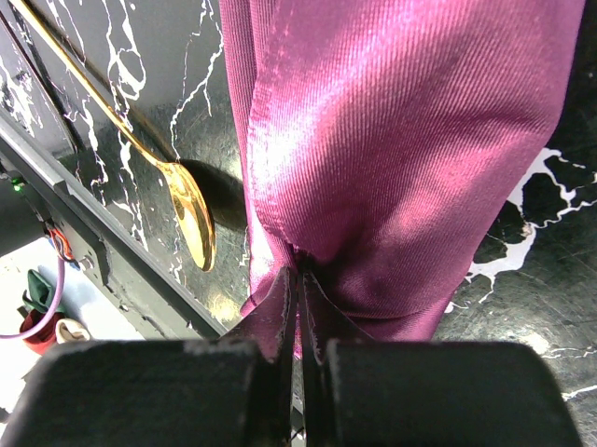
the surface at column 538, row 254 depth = 9.2 centimeters.
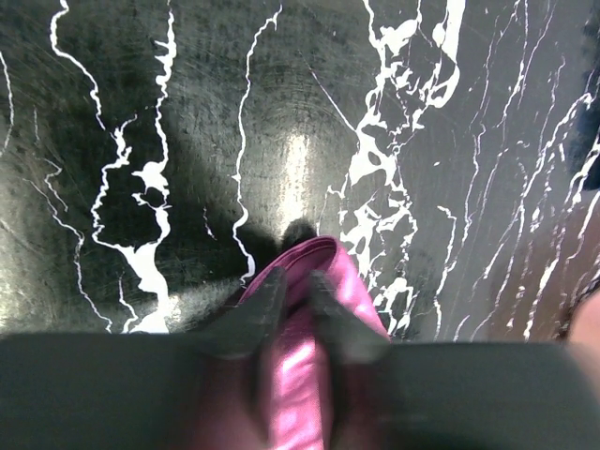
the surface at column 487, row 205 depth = 22.5 centimeters.
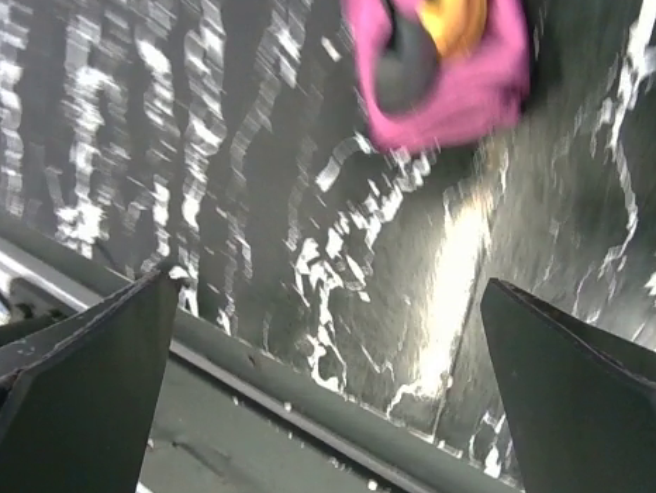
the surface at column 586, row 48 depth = 23.6 centimeters.
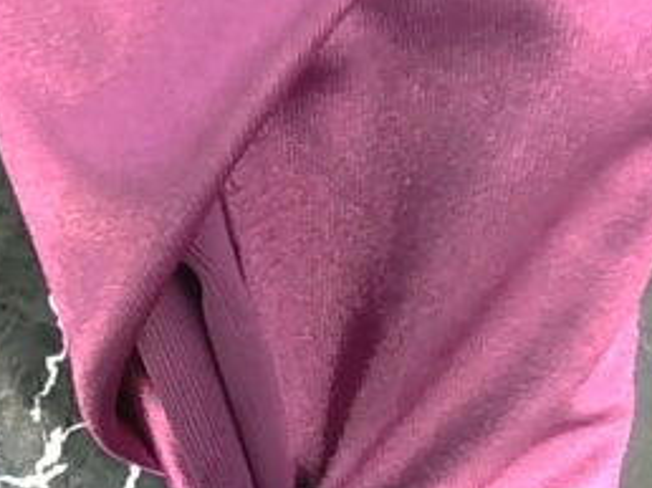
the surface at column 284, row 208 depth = 13.0 centimeters.
